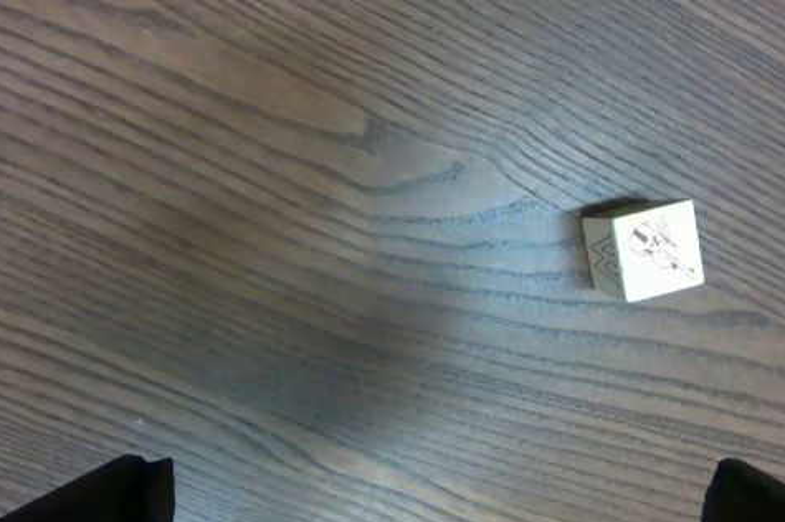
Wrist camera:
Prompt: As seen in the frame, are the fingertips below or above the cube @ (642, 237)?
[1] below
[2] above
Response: 1

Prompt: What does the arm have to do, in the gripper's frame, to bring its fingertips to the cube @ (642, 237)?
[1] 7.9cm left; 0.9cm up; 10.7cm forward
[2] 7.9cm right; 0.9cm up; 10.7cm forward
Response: 2

